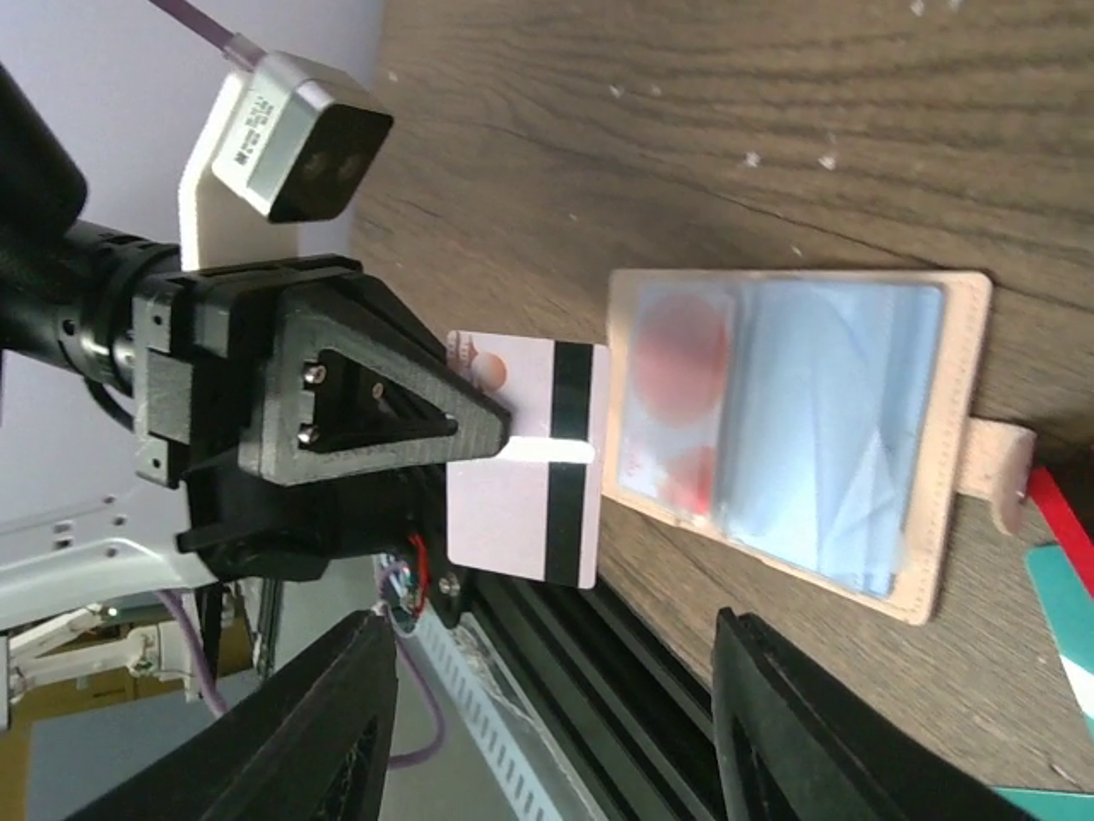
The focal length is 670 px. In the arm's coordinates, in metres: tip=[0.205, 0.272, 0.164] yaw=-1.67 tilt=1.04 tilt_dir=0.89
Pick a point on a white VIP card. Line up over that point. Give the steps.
White VIP card: at (522, 505)
Where the gripper would land: (1008, 556)
Offset right in the picture ≈ -0.112 m
Offset up in the picture ≈ 0.010 m
Picture right, in the arm's axes = (cos(yaw), sin(yaw)) = (cos(-1.67), sin(-1.67)) = (-0.099, -0.995)
Picture up, in the arm's axes = (-sin(yaw), cos(yaw)) = (0.995, -0.099)
Move = offset right · picture right + offset up · picture up = -0.112 · (-0.099, -0.995) + 0.010 · (0.995, -0.099) = (0.021, 0.110) m
Target = tip + move = (0.205, 0.272) + (0.021, 0.110) = (0.226, 0.382) m
Distance to move = √(0.021² + 0.110²) = 0.112 m
Lined up before moving (within 0.02 m)? 0.112 ≥ 0.02, so no
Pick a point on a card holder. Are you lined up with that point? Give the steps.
Card holder: at (823, 474)
Where the gripper would land: (1008, 556)
Offset right in the picture ≈ -0.049 m
Offset up in the picture ≈ 0.020 m
Picture right, in the arm's axes = (cos(yaw), sin(yaw)) = (cos(-1.67), sin(-1.67)) = (-0.099, -0.995)
Picture up, in the arm's axes = (-sin(yaw), cos(yaw)) = (0.995, -0.099)
Move = offset right · picture right + offset up · picture up = -0.049 · (-0.099, -0.995) + 0.020 · (0.995, -0.099) = (0.025, 0.047) m
Target = tip + move = (0.205, 0.272) + (0.025, 0.047) = (0.230, 0.319) m
Distance to move = √(0.025² + 0.047²) = 0.053 m
Lined up (within 0.02 m)? 0.053 ≥ 0.02, so no
